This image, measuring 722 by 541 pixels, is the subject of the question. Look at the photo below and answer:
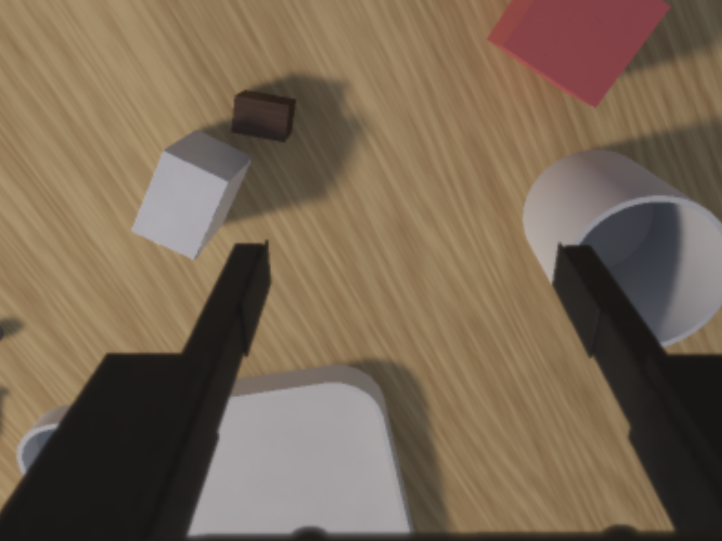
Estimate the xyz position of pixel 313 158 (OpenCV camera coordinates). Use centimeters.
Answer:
(-3.0, -7.2, 36.4)

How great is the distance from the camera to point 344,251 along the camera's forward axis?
391 millimetres

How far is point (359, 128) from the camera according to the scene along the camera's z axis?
35.4 cm

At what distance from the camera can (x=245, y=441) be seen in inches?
18.12

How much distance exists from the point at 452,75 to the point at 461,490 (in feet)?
1.054

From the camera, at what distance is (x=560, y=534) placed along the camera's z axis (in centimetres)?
6.2

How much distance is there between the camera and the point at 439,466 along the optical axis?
465 millimetres

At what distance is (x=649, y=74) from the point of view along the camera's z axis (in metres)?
0.329

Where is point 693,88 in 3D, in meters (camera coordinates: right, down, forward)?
(0.201, -0.110, 0.331)

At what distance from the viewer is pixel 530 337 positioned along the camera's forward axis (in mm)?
411

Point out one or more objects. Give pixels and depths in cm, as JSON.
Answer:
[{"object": "block", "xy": [264, 116], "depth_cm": 33.1}, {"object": "mug", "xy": [637, 240], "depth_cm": 37.1}]

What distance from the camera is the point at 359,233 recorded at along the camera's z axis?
38.5 centimetres
